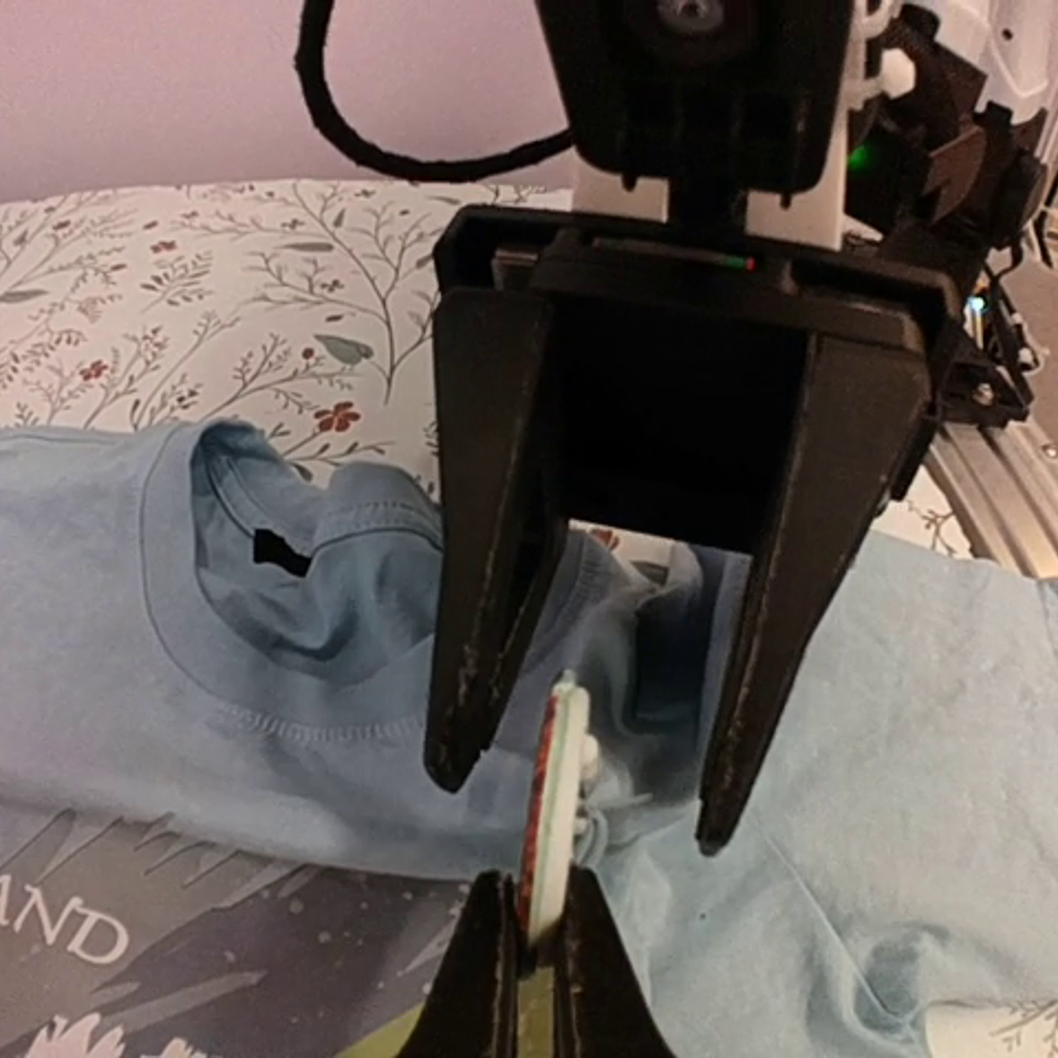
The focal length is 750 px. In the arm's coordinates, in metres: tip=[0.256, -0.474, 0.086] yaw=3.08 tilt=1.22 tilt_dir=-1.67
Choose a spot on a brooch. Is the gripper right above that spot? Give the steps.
Brooch: pixel (558, 781)
Going straight down, the gripper lands at: (533, 899)
Offset right in the picture ≈ 0.001 m
Offset up in the picture ≈ 0.010 m
Picture right, in the arm's axes = (cos(yaw), sin(yaw)) = (cos(3.08), sin(3.08)) = (-0.998, 0.062)
Picture up, in the arm's axes = (-sin(yaw), cos(yaw)) = (-0.062, -0.998)
Move = offset right · picture right + offset up · picture up = 0.001 · (-0.998, 0.062) + 0.010 · (-0.062, -0.998) = (-0.002, -0.010) m
New position = tip + move = (0.256, -0.474) + (-0.002, -0.010) = (0.254, -0.484) m
Distance to move = √((-0.002)² + (-0.010)²) = 0.010 m
Lined up (within 0.02 m)? 0.010 < 0.02, so yes
